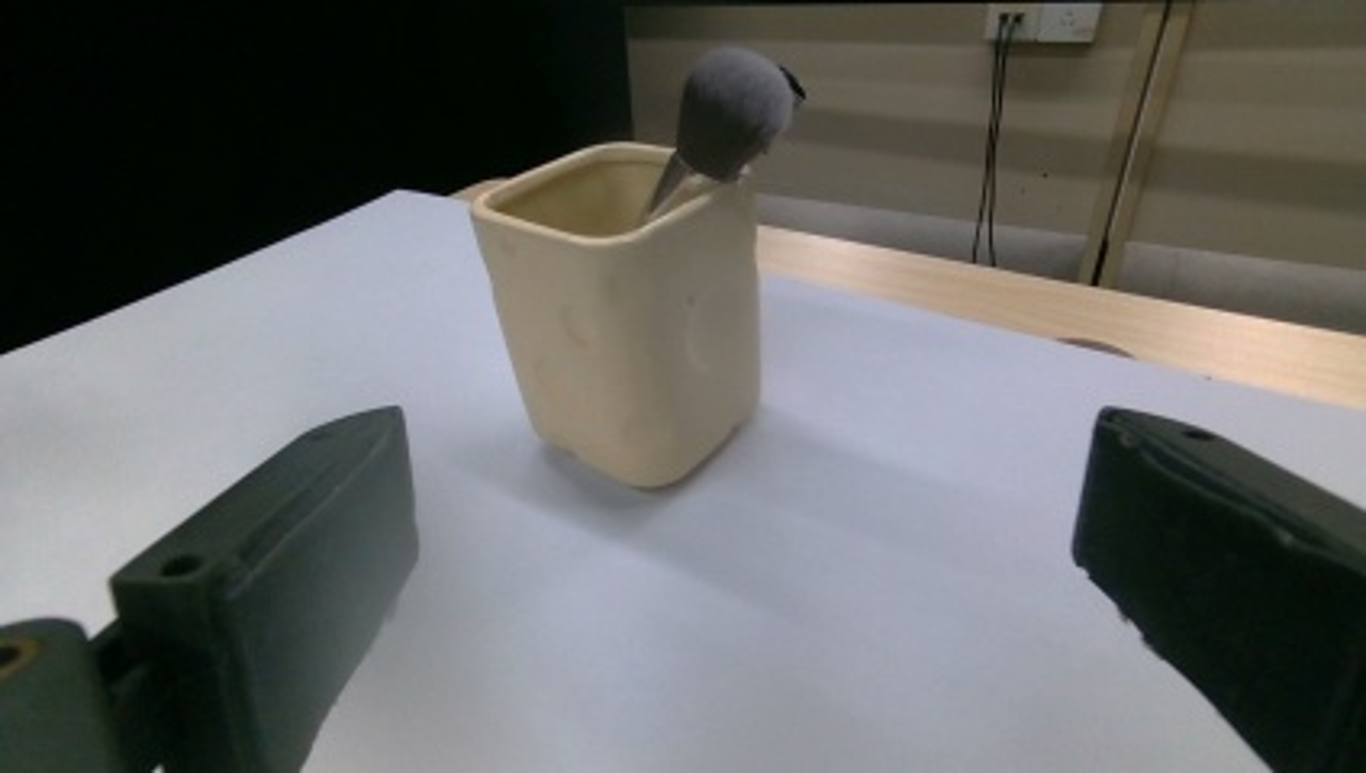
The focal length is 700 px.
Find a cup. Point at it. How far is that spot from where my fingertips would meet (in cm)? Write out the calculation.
Where the fingertips would meet: at (737, 426), depth ≈ 11.2 cm
Cup: at (626, 314), depth ≈ 22.2 cm
Ahead = object depth − fingertip depth = 22.2 − 11.2 = 11.0 cm
Right of the fingertips ≈ -2.6 cm
Down from the fingertips ≈ -2.9 cm
Total distance = √(ahead² + right² + down²) = √(11.0² + (-2.6)² + (-2.9)²) = 11.7 cm
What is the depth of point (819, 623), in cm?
21.9
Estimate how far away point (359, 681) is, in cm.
21.9
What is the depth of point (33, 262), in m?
0.66
